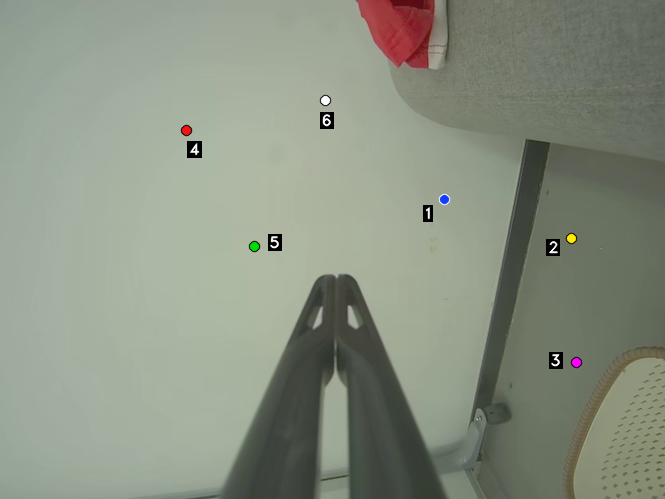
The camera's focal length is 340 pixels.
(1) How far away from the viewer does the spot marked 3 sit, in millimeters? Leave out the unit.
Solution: 569
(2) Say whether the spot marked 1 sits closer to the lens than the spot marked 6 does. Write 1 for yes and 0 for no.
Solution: 0
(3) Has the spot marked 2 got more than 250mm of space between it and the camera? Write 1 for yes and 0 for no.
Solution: 1
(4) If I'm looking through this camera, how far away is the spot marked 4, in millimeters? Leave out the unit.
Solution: 539
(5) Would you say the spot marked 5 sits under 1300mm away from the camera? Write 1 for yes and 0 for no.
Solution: 1
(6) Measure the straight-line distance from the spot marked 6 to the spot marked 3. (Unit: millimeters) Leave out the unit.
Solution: 627
